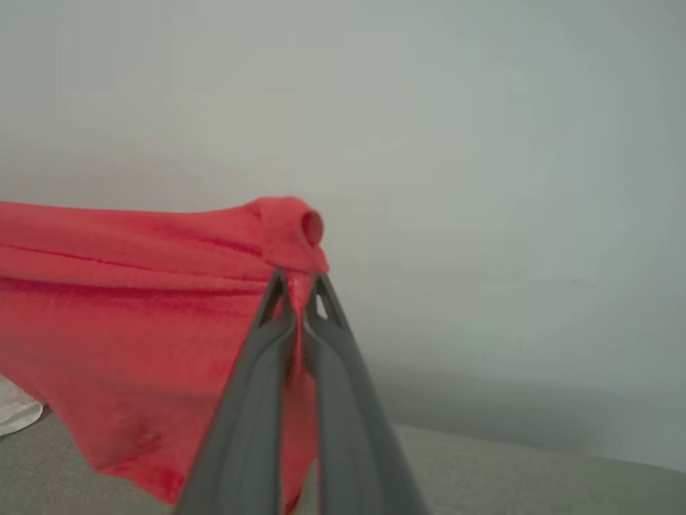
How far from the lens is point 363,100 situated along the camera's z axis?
232 mm

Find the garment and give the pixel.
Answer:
(91, 286)

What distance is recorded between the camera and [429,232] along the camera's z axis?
28.4 centimetres

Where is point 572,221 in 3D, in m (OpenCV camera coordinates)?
(0.164, -0.026, 0.271)

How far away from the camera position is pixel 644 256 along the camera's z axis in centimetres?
28.6

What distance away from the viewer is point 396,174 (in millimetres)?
254

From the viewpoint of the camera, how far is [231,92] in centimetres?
23.0

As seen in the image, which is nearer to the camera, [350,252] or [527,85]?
[527,85]

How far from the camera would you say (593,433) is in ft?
1.46

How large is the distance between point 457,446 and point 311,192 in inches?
9.17

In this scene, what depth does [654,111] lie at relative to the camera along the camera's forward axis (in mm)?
221

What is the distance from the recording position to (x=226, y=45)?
0.820 feet

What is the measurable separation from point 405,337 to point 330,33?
0.912ft

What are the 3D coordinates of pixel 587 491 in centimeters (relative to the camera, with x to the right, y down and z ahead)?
(17.5, 16.7, 26.6)

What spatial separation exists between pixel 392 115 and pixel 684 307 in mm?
296

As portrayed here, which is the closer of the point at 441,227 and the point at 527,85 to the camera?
the point at 527,85

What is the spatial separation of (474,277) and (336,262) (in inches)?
4.52

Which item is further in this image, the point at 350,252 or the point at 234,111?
the point at 350,252
